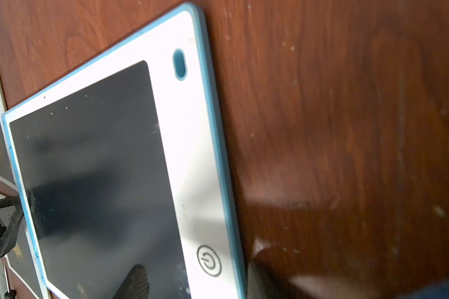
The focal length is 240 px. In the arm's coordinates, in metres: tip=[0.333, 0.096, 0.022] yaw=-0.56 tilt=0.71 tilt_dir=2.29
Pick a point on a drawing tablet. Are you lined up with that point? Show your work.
Drawing tablet: pixel (116, 141)
Going straight down, the gripper lands at: (217, 268)
Error right in the image ≈ -0.069 m
Error up in the image ≈ 0.041 m
Image right, in the arm's axes = (cos(yaw), sin(yaw)) = (cos(-0.56), sin(-0.56)) = (0.847, -0.531)
Image up, in the arm's axes = (-sin(yaw), cos(yaw)) = (0.531, 0.847)
Move = error right · image right + error up · image up = -0.069 · (0.847, -0.531) + 0.041 · (0.531, 0.847) = (-0.037, 0.071) m
New position = tip + move = (0.333, 0.096) + (-0.037, 0.071) = (0.296, 0.167) m
Length of the move = √((-0.037)² + 0.071²) = 0.080 m
Lined up (within 0.02 m)? 0.080 ≥ 0.02, so no
